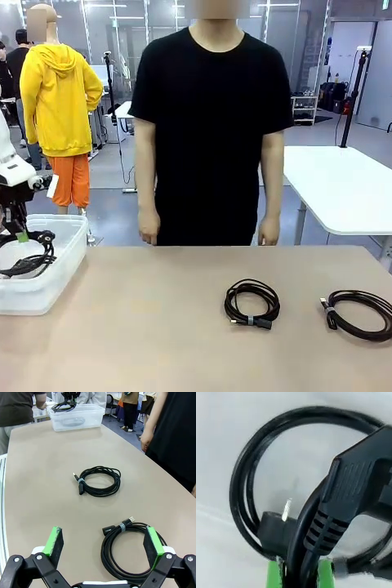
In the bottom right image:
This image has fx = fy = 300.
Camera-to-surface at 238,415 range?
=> It's about 26.0 cm away.
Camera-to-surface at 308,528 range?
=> It's about 13.0 cm away.
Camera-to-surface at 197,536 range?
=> It's about 29.7 cm away.
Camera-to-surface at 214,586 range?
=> It's about 30.3 cm away.
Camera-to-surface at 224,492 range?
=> It's about 28.4 cm away.
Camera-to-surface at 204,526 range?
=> It's about 29.6 cm away.
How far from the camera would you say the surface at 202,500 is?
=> It's roughly 28.9 cm from the lens.
